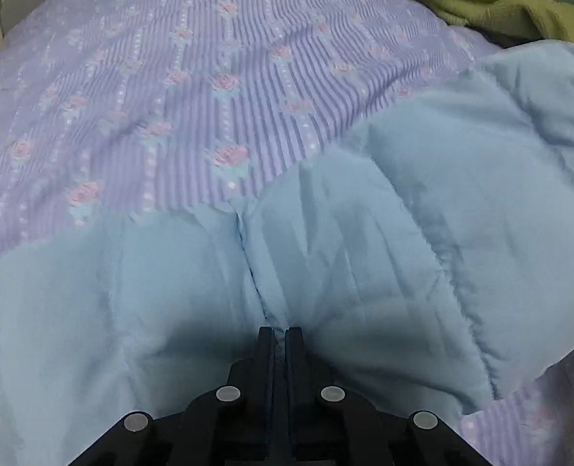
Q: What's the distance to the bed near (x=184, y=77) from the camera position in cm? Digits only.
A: 22.2
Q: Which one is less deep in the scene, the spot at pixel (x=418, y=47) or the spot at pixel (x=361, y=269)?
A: spot at pixel (x=361, y=269)
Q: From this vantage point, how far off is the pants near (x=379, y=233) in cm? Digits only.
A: 12.9
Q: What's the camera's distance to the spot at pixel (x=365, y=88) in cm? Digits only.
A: 21.5
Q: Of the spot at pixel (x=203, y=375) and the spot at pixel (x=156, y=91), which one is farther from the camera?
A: spot at pixel (x=156, y=91)
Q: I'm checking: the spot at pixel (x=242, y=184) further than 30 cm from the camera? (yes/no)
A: no
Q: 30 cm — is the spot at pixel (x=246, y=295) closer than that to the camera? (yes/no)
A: yes
